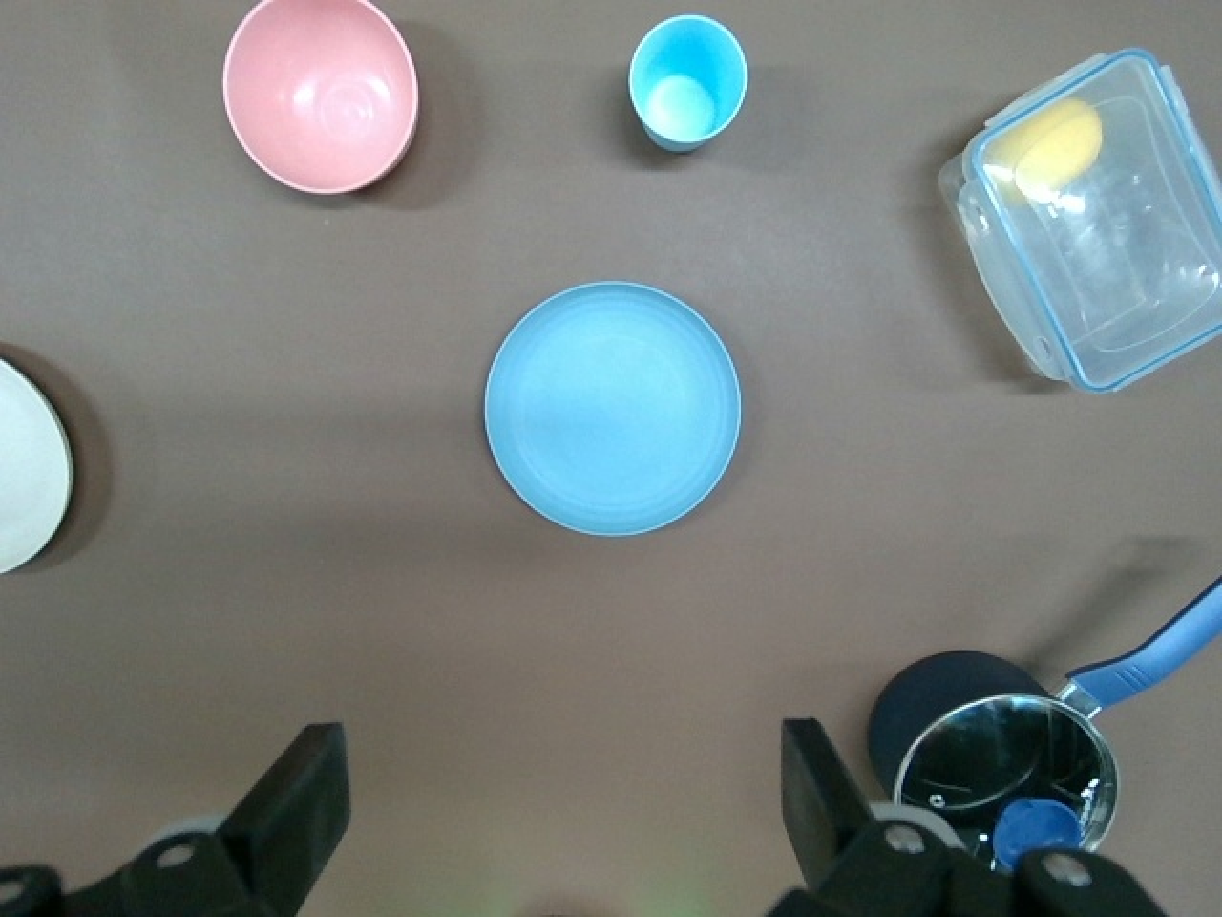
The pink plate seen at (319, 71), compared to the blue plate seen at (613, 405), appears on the left side in the image.
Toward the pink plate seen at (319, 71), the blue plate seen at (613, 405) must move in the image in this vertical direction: up.
